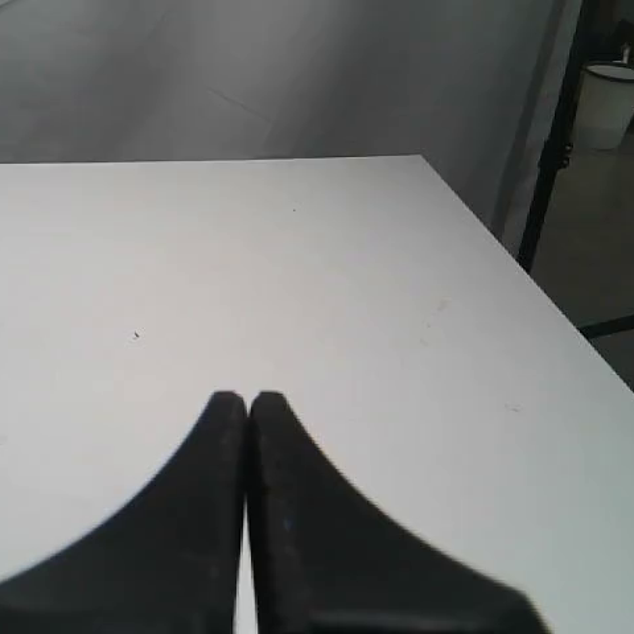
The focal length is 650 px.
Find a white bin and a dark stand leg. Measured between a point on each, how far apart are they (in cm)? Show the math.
White bin: pixel (617, 99), depth ≈ 294.8 cm
Dark stand leg: pixel (551, 147), depth ≈ 92.8 cm
Difference across the image ≈ 141.5 cm
Depth difference = 294.8 - 92.8 = 202.0 cm
Total distance = sqrt(difference across the image^2 + depth difference^2) = sqrt(141.5^2 + 202.0^2) = 246.6 cm
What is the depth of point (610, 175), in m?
2.732
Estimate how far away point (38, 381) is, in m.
0.385
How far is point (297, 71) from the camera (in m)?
0.885
